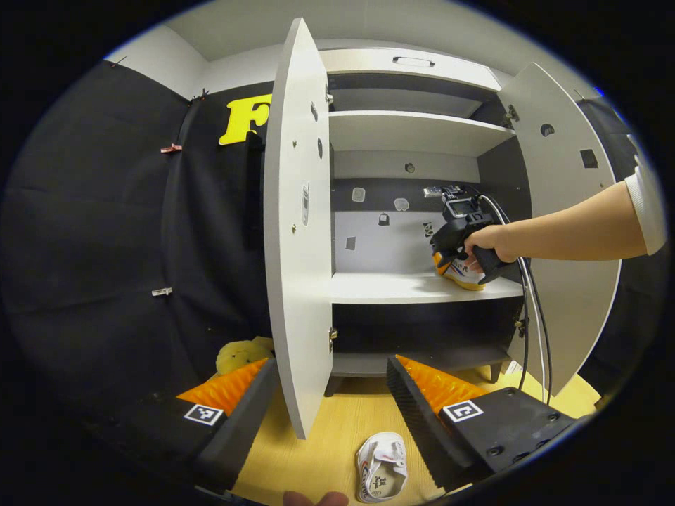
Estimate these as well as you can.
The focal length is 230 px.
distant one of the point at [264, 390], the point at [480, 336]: the point at [480, 336]
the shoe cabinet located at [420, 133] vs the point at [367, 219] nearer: the shoe cabinet located at [420, 133]
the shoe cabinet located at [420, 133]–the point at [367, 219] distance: 33.7 centimetres
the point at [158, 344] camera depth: 64.9 centimetres
